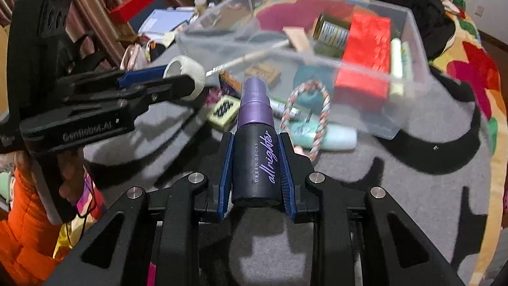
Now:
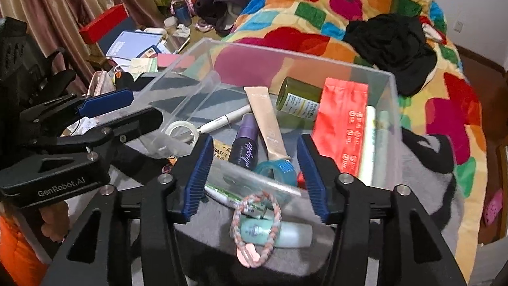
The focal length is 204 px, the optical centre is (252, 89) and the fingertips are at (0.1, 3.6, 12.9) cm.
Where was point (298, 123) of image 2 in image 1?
[333, 54]
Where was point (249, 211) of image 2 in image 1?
[296, 115]
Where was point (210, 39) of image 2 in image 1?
out of view
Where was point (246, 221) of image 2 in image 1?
[293, 124]
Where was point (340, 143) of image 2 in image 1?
[369, 57]
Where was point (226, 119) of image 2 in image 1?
[268, 49]
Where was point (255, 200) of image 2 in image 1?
[305, 88]
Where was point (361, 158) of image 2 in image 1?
[390, 70]
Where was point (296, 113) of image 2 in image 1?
[331, 41]
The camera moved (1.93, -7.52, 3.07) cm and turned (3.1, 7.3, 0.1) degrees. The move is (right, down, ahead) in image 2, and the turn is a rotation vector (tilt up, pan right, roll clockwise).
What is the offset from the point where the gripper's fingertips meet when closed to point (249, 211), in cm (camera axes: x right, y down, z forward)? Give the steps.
In image 1: (296, 115)
Lens distortion: too large to triangulate
Depth ≈ 15.9 cm
Right of the camera ≈ -0.3 cm
Down from the camera ≈ 11.0 cm
Offset = (right, down, depth) − fingertips = (-0.3, 11.0, 15.9) − (0.1, 3.6, 12.9) = (-0.4, 7.4, 3.0) cm
Between the fingers? no
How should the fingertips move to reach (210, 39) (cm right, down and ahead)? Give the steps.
In image 1: out of view, so can't triangulate
Depth ≈ 28.0 cm
Right of the camera ≈ -6.1 cm
Down from the camera ≈ -7.1 cm
Offset = (right, down, depth) − fingertips = (-6.1, -7.1, 28.0) − (0.1, 3.6, 12.9) = (-6.2, -10.7, 15.1) cm
Between the fingers? no
